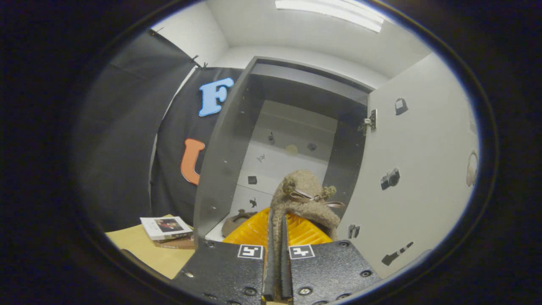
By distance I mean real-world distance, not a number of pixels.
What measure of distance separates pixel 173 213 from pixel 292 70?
1134mm

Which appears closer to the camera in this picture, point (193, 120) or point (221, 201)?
point (221, 201)

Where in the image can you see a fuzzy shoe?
(305, 199)

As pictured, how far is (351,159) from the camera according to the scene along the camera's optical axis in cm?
38.7

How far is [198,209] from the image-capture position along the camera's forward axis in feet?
0.89

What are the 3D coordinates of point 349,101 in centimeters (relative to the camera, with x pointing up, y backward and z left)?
(19.9, -36.7, -24.5)

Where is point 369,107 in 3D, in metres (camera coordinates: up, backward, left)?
(0.164, -0.323, -0.294)

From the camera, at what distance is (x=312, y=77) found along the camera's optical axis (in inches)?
13.87

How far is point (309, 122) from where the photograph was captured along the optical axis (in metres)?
0.57

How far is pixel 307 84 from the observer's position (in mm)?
359

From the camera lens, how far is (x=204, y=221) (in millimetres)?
296

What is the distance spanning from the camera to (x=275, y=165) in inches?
21.86

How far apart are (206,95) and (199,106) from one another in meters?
0.11

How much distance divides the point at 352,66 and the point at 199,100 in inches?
62.22

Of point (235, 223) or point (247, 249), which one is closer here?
point (247, 249)

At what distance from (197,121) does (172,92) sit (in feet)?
1.32

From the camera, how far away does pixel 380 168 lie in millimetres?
229

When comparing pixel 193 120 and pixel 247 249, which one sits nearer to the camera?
pixel 247 249
